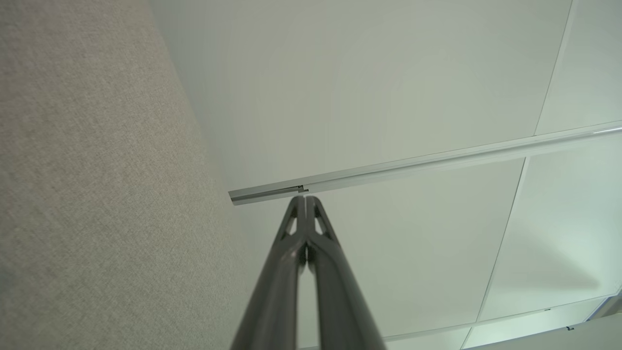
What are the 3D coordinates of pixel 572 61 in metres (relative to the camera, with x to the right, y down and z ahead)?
(0.531, -0.218, 0.452)

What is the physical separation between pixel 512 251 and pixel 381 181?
1.694 ft

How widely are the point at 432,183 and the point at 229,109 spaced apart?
505 mm

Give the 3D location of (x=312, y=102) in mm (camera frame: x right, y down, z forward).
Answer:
(5, -133, 482)

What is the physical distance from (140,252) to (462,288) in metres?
0.937

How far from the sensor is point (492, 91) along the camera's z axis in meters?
0.470

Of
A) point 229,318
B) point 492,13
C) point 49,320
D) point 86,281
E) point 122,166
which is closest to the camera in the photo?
point 49,320

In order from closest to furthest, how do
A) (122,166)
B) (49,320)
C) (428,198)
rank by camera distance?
1. (49,320)
2. (122,166)
3. (428,198)

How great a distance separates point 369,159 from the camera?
0.548 meters

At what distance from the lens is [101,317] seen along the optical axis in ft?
0.491

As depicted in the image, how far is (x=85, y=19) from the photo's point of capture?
0.174 metres

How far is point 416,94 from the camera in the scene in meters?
0.476

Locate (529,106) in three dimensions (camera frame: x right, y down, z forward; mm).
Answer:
(467, -132, 491)

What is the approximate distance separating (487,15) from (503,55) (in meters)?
0.081

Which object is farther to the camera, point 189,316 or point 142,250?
point 189,316

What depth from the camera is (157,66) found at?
258 millimetres

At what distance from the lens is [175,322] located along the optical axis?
8.42 inches

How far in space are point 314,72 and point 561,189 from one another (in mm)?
729

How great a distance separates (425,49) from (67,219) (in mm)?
534

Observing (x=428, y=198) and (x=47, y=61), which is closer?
(x=47, y=61)

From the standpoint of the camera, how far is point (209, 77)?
1.552 ft

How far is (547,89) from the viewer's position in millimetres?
476
